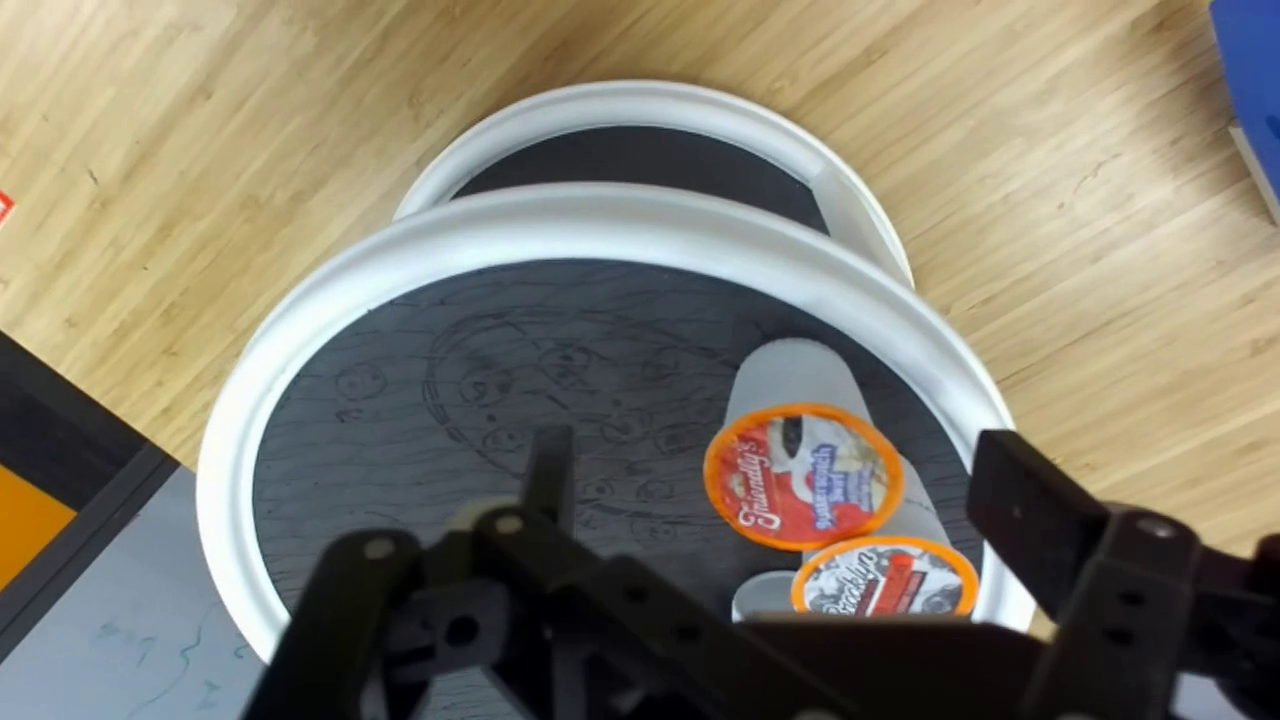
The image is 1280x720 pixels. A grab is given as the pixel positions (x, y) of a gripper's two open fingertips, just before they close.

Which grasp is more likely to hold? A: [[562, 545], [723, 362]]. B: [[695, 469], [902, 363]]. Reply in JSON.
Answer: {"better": "B", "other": "finger_hits_object"}

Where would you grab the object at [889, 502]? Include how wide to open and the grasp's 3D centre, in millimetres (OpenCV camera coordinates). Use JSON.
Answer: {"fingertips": [[696, 504], [956, 418]], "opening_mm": 79, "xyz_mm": [52, 29, 213]}

